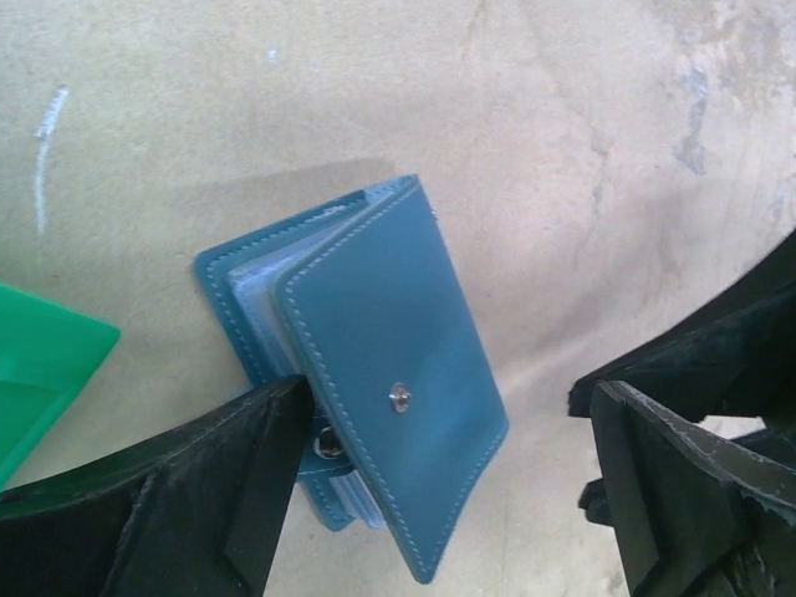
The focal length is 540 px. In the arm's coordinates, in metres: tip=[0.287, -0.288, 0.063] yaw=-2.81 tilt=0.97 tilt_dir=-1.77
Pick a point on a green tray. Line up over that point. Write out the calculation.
Green tray: pixel (25, 348)
Where the gripper would land: (416, 380)
Gap right in the picture: about -0.091 m
Gap up in the picture: about 0.019 m
Picture right, in the arm's axes = (cos(yaw), sin(yaw)) = (cos(-2.81), sin(-2.81)) = (-0.946, -0.326)
Picture up, in the arm's axes = (-sin(yaw), cos(yaw)) = (0.326, -0.946)
Move = gap right * picture right + gap up * picture up = -0.091 * (-0.946, -0.326) + 0.019 * (0.326, -0.946) = (0.092, 0.012) m
Goal = tip + move = (0.287, -0.288) + (0.092, 0.012) = (0.379, -0.276) m
Distance to move = sqrt(0.092^2 + 0.012^2) = 0.093 m
Lined up before the move (within 0.02 m)? 0.093 >= 0.02, so no
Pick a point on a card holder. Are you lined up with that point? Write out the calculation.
Card holder: pixel (332, 289)
Where the gripper would land: (416, 380)
Gap right in the picture: about -0.030 m
Gap up in the picture: about 0.028 m
Picture right, in the arm's axes = (cos(yaw), sin(yaw)) = (cos(-2.81), sin(-2.81)) = (-0.946, -0.326)
Picture up, in the arm's axes = (-sin(yaw), cos(yaw)) = (0.326, -0.946)
Move = gap right * picture right + gap up * picture up = -0.030 * (-0.946, -0.326) + 0.028 * (0.326, -0.946) = (0.038, -0.017) m
Goal = tip + move = (0.287, -0.288) + (0.038, -0.017) = (0.325, -0.305) m
Distance to move = sqrt(0.038^2 + (-0.017)^2) = 0.042 m
Lined up (within 0.02 m)? 0.042 >= 0.02, so no
